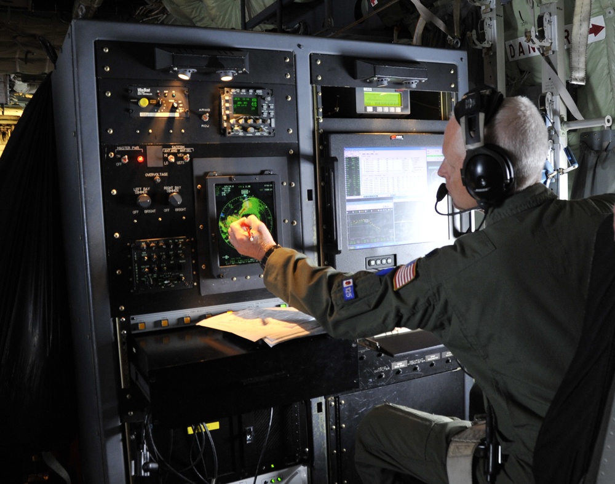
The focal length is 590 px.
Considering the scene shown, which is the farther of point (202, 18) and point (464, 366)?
point (202, 18)

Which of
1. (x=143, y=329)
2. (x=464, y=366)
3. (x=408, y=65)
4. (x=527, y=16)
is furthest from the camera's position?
(x=527, y=16)

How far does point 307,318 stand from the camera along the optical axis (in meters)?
1.95

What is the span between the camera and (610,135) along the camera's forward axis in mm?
2986

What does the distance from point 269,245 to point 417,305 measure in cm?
63

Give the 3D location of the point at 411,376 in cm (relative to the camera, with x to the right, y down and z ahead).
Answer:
(41, 53, 234)

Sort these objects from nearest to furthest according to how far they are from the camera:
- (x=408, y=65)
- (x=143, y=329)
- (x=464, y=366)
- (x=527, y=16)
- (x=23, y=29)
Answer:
(x=464, y=366) → (x=143, y=329) → (x=408, y=65) → (x=527, y=16) → (x=23, y=29)

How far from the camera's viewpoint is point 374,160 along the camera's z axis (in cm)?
232

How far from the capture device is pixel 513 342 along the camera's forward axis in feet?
4.39

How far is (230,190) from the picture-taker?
209 centimetres

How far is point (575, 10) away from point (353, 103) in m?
1.19

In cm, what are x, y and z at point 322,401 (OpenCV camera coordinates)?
(6, 62, 229)

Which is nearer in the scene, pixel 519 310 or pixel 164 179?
pixel 519 310

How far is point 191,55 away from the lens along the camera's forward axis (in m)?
1.94

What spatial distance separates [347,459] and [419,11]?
1877mm

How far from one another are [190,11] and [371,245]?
2064 mm

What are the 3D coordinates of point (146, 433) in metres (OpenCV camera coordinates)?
(-0.54, 0.64, 1.96)

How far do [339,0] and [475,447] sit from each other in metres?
2.60

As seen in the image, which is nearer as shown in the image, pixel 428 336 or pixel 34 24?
pixel 428 336

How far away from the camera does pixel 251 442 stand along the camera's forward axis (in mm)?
2221

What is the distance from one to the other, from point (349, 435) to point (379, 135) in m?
1.18

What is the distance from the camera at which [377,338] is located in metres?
2.16

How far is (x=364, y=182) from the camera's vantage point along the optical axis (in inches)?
90.4
